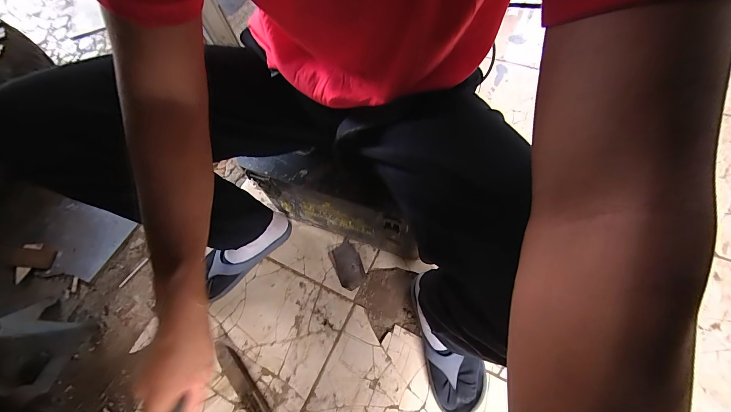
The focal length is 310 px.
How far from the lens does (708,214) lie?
0.126 m

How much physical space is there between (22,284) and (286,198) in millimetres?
661

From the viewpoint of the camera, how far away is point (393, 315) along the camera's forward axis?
0.630 metres

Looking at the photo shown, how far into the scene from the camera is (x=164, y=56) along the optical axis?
0.269 metres

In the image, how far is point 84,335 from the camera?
0.650 metres

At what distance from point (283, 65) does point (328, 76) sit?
2.26 inches

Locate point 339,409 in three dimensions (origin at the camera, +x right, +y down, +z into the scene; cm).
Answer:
(-4.7, 37.0, 56.0)

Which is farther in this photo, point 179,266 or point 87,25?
point 87,25

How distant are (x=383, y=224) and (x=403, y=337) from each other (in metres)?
0.254

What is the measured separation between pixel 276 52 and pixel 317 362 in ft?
1.760

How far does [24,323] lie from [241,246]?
0.456 metres

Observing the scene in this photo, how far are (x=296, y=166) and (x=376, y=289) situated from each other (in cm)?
30.8

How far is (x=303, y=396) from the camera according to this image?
1.880 ft

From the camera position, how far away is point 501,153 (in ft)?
1.024

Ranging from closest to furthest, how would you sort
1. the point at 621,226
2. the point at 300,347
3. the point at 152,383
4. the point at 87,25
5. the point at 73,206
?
1. the point at 621,226
2. the point at 152,383
3. the point at 300,347
4. the point at 73,206
5. the point at 87,25

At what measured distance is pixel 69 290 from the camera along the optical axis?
693 mm

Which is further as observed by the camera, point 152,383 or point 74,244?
point 74,244

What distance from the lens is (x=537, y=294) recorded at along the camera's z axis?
0.521 ft

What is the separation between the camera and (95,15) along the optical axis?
110.4 centimetres

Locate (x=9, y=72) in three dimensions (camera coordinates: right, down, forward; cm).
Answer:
(-86.9, -32.6, 75.0)

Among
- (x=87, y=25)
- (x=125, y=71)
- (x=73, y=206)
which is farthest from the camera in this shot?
(x=87, y=25)

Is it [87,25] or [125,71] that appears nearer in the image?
[125,71]

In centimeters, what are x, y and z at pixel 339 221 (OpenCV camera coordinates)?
(-5.1, 3.1, 61.2)
